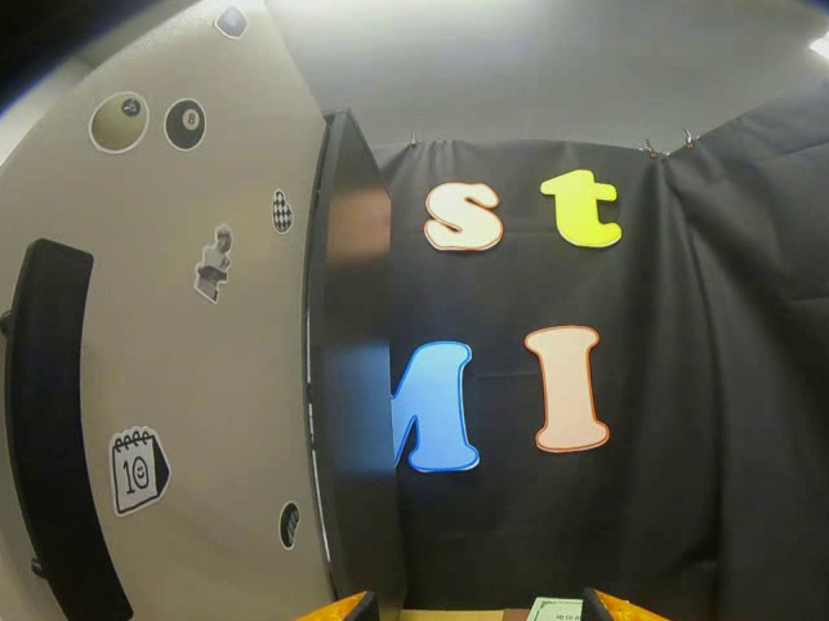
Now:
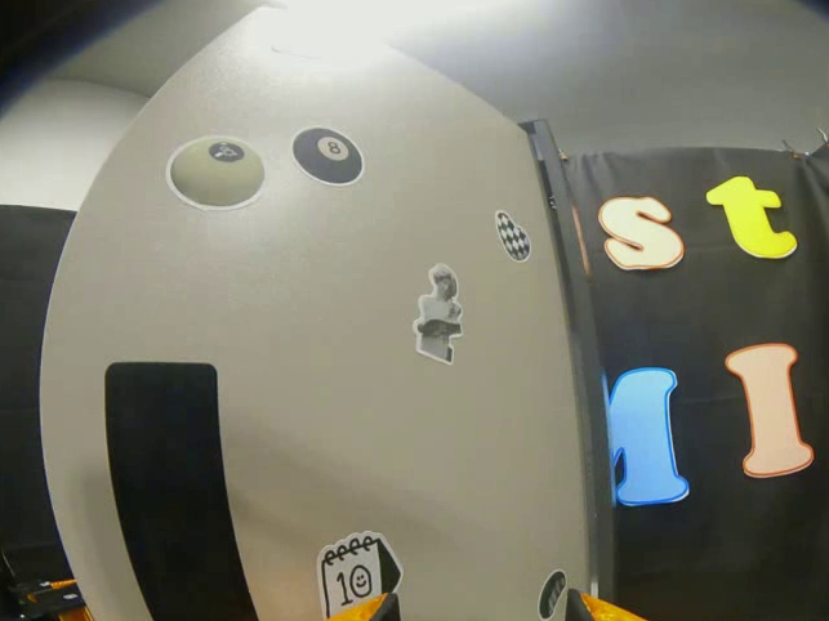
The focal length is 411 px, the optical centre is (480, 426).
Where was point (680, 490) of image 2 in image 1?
[470, 459]
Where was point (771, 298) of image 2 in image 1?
[583, 283]
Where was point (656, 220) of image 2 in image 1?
[483, 206]
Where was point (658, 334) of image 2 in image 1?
[460, 311]
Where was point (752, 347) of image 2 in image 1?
[553, 328]
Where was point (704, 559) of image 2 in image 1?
[498, 529]
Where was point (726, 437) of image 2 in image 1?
[519, 411]
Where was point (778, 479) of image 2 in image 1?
[571, 455]
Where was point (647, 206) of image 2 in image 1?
[478, 192]
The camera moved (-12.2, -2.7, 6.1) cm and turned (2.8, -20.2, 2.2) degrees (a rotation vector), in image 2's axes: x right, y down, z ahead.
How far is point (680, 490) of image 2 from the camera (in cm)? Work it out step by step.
In image 1: (470, 459)
Lens distortion: too large to triangulate
Estimated depth ≈ 76.3 cm
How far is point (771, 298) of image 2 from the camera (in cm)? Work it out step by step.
In image 1: (583, 283)
Lens distortion: too large to triangulate
Estimated depth ≈ 68.5 cm
